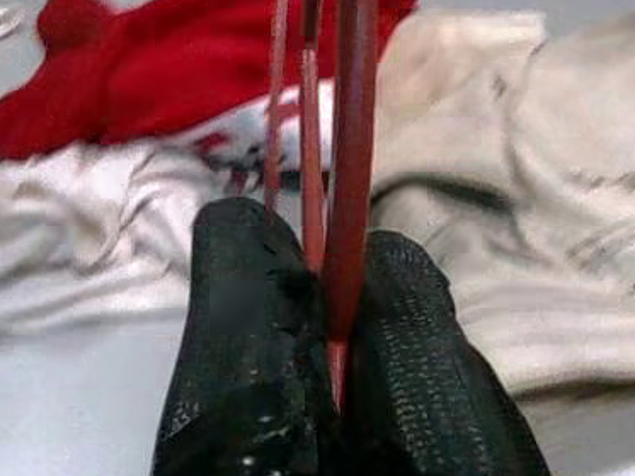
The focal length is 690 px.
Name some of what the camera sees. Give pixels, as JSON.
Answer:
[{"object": "dark red hanger", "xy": [344, 46]}]

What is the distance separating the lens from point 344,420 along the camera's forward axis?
0.214ft

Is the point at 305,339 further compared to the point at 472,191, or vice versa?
the point at 472,191

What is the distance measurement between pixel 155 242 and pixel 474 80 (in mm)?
191

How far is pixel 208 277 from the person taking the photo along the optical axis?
0.07 metres

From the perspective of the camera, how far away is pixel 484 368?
0.07 meters

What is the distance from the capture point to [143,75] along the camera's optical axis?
345 mm

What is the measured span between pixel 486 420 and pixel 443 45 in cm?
47.4

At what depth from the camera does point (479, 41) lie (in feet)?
1.65

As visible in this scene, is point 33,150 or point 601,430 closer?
point 601,430

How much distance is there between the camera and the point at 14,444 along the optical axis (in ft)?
0.78

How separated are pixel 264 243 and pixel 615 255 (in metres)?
0.24

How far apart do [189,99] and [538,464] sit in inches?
12.04

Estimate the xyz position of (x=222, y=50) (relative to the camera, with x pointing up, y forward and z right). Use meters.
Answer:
(0.100, 0.358, -0.052)

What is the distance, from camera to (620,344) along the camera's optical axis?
23.6 cm

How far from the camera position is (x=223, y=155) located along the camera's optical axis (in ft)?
1.16

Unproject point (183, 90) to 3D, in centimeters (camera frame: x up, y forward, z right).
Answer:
(7.5, 34.3, -6.9)
